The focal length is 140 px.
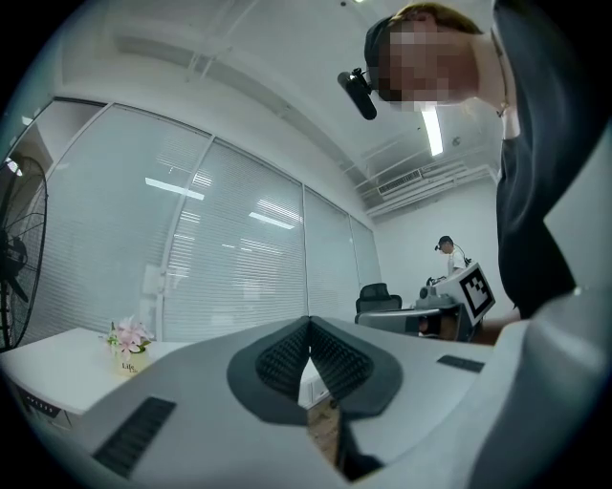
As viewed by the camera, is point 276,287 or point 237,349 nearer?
point 237,349

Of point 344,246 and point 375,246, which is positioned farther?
point 375,246

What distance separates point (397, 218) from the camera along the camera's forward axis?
291.2 centimetres

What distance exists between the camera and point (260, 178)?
49.88 inches

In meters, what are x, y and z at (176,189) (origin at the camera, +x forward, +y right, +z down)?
(0.720, -0.857, -0.367)

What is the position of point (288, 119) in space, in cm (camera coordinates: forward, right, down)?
(183.5, -29.4, -197.8)

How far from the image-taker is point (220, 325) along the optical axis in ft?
2.390

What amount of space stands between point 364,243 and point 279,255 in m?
1.893

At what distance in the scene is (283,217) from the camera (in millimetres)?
1335

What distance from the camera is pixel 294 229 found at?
4.554 ft

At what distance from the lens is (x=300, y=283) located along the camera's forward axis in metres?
1.261

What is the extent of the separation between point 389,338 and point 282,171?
5.494 ft

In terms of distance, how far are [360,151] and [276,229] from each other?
2249 mm

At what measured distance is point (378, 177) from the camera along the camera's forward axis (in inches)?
110.20

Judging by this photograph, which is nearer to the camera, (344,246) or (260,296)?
(260,296)

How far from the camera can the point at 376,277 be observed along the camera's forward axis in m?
2.525

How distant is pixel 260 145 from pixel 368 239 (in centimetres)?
244.8
